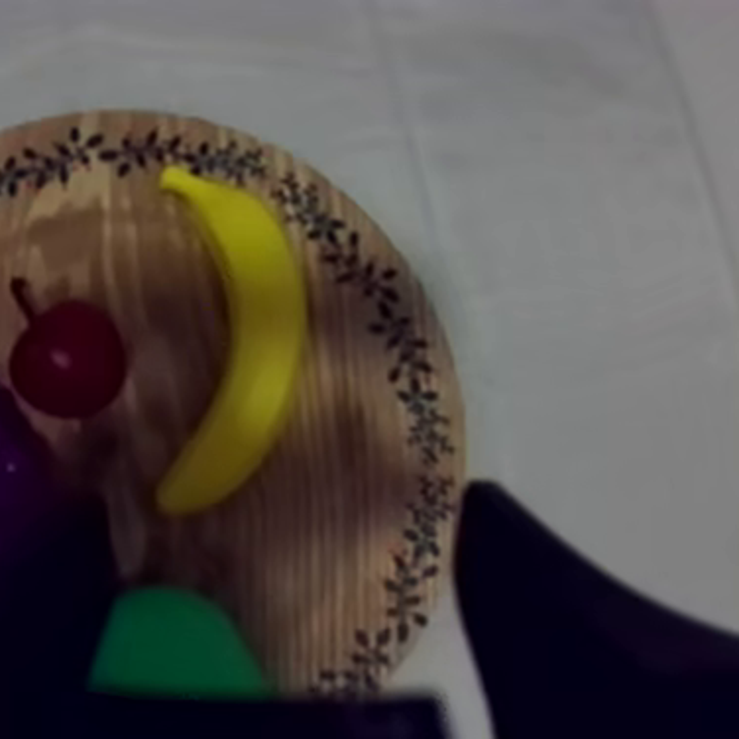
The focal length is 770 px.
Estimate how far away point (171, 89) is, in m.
0.346
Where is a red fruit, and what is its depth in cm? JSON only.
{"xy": [69, 358], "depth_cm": 28.0}
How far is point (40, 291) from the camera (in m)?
0.319
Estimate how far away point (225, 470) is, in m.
0.300
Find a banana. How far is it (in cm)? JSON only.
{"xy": [234, 437], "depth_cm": 29.8}
